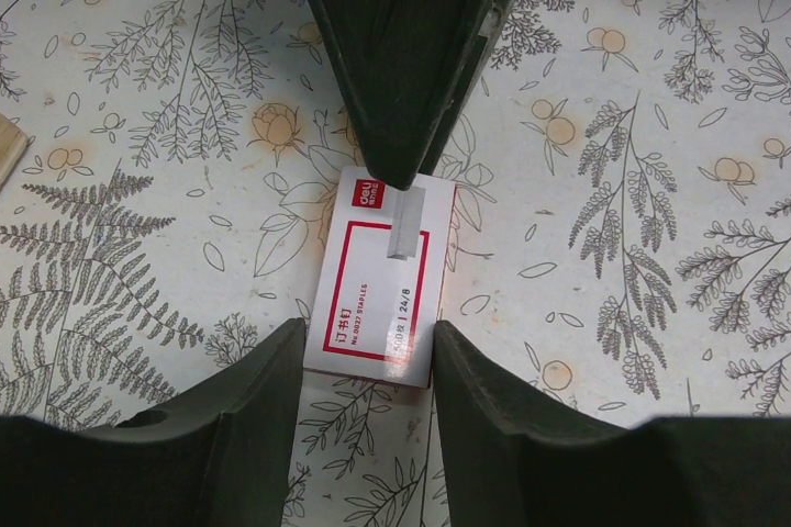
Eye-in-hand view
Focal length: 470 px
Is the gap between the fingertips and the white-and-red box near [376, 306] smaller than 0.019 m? yes
